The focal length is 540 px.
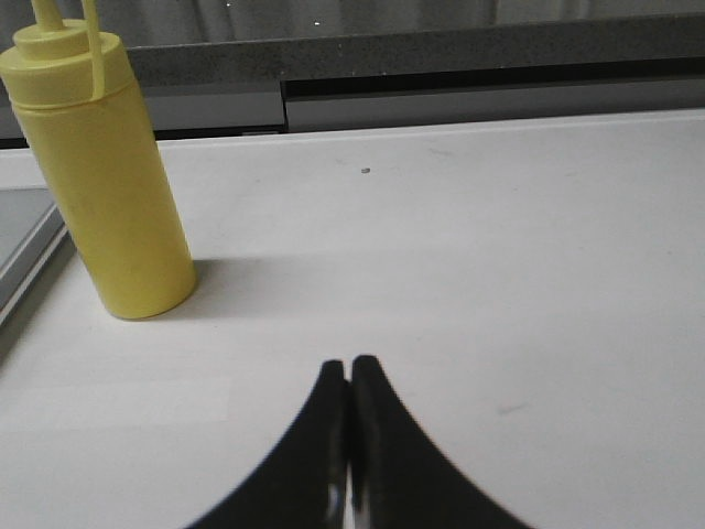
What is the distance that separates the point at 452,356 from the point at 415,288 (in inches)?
2.51

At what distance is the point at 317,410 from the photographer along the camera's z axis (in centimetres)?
9.0

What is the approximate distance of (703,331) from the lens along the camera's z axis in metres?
0.31

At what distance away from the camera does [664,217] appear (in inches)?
16.04

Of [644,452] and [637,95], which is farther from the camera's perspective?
[637,95]

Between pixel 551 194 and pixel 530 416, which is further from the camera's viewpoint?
pixel 551 194

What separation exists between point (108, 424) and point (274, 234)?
18.6 centimetres

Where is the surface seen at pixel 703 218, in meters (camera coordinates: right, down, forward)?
(0.262, -0.025, 0.404)

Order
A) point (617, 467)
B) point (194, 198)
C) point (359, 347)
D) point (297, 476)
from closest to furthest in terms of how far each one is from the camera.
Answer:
point (297, 476) < point (617, 467) < point (359, 347) < point (194, 198)

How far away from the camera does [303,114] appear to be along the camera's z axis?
57.1cm

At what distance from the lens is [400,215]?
1.433ft

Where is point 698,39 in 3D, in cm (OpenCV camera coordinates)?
(32.1, -19.5, 50.0)

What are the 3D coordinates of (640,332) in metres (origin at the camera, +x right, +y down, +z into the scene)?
(0.169, 0.046, 0.317)

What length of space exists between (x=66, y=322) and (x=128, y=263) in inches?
2.78

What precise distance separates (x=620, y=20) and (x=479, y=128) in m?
0.15

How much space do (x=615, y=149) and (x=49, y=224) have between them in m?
0.47

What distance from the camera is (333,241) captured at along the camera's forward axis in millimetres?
412

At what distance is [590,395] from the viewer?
0.932 feet

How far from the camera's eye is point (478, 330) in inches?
12.90

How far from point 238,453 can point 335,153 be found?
33.0 centimetres

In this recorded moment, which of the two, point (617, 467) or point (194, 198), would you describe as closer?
point (617, 467)

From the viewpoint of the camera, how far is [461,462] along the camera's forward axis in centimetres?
25.9

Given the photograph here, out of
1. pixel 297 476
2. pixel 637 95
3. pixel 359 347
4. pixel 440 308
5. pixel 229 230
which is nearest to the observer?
pixel 297 476
